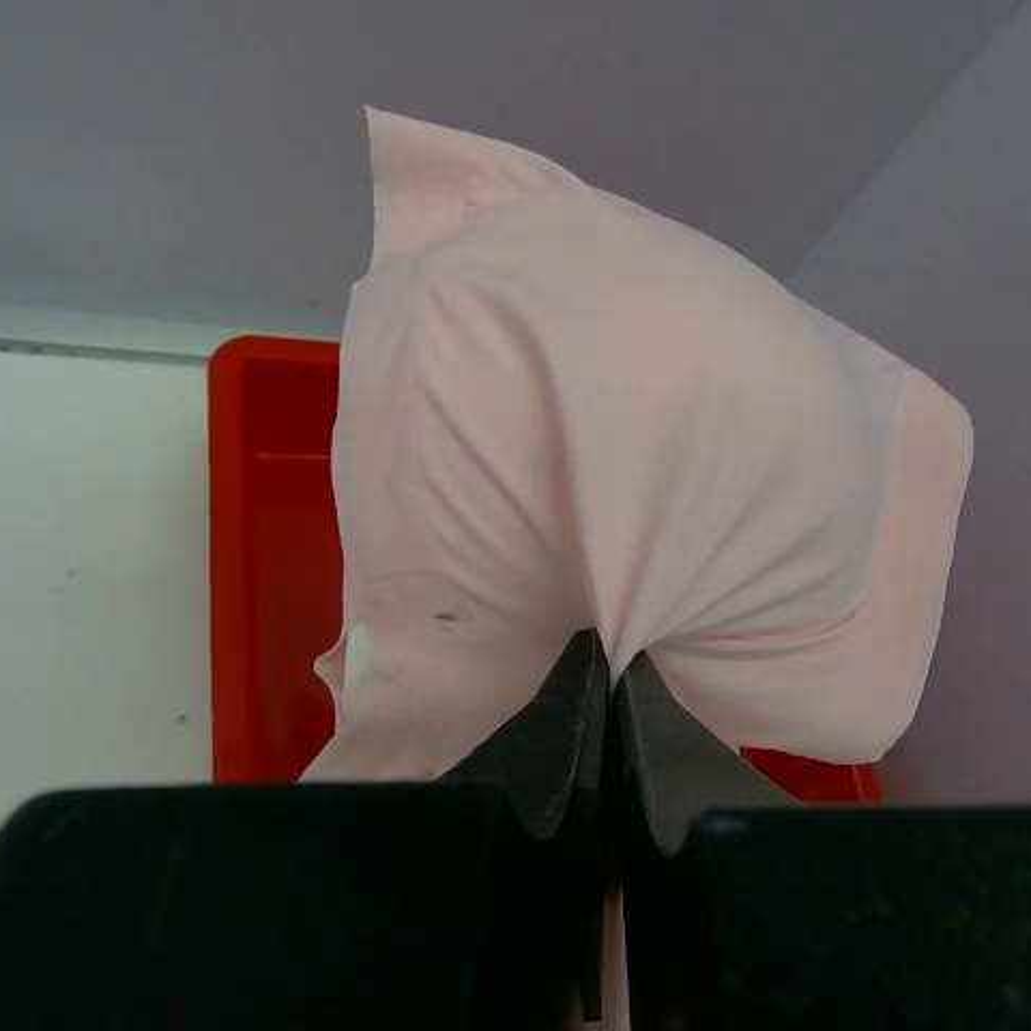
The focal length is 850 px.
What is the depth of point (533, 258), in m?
0.150
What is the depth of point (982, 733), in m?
0.401
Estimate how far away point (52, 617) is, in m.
0.367
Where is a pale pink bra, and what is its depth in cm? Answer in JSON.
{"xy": [641, 495], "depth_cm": 13.5}
